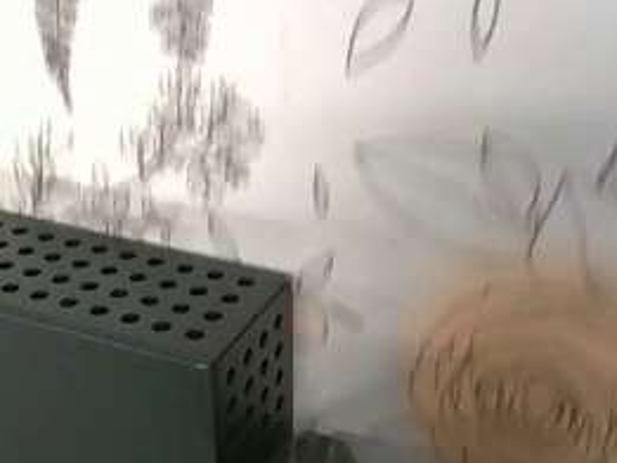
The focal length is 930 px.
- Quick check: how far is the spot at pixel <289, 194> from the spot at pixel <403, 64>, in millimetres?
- Somewhere around 25 millimetres.
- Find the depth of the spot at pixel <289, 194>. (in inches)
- It's about 5.2 inches away.
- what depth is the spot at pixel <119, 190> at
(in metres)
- 0.144 metres, roughly.
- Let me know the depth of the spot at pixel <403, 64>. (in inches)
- Looks like 4.7 inches.
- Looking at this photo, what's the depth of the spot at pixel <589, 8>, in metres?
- Approximately 0.107 metres.
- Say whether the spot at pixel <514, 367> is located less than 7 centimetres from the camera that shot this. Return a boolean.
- False
